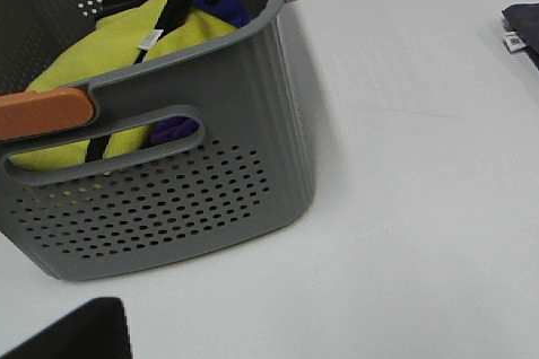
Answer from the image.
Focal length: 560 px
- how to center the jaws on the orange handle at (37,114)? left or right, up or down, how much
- 15.7 cm to the left, 0.2 cm up
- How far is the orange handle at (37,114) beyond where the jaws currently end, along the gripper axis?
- 18.5 cm
